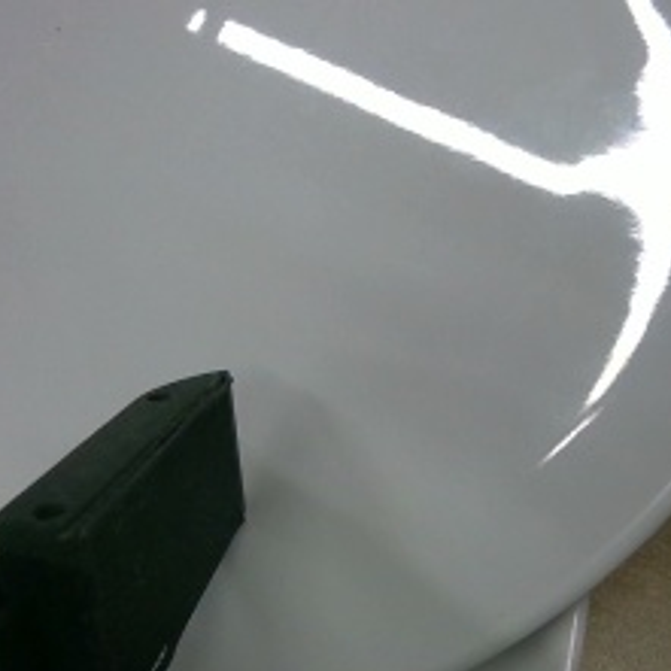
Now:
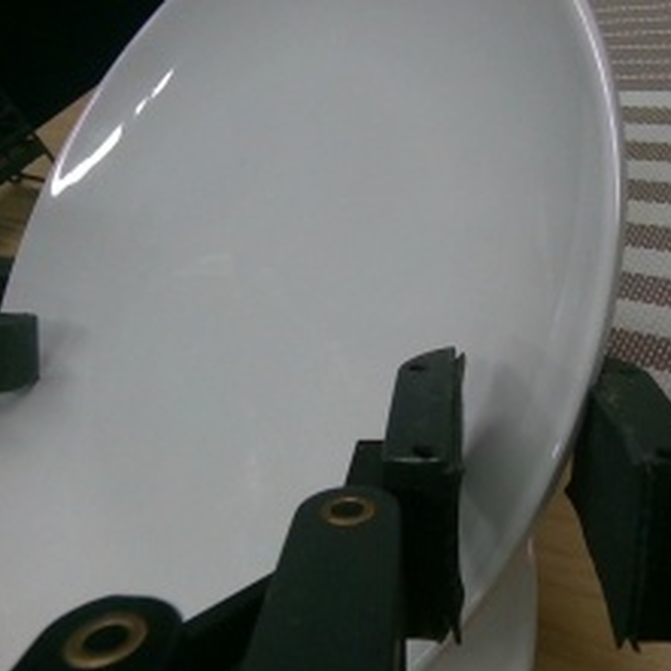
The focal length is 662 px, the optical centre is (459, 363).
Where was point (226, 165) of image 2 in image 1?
out of view
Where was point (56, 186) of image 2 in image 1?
out of view
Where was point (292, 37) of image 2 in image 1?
out of view
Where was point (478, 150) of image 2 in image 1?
out of view
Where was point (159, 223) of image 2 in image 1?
out of view
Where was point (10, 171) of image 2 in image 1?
out of view
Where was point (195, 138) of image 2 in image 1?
out of view
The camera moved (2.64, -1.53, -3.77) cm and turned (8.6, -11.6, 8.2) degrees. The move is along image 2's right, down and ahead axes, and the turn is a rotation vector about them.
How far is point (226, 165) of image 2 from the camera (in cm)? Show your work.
Match in image 1: out of view, so can't triangulate
Estimated depth ≈ 18.3 cm
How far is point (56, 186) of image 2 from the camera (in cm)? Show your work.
Match in image 1: out of view, so can't triangulate
Estimated depth ≈ 19.7 cm
